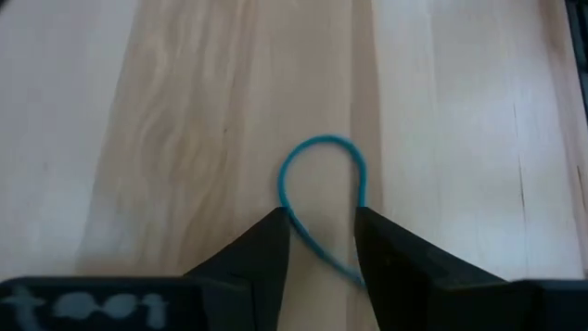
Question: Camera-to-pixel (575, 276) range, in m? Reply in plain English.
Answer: 0.136 meters.

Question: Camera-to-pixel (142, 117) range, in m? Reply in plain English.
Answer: 0.106 meters.

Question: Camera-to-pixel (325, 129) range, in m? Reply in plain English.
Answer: 0.123 meters.

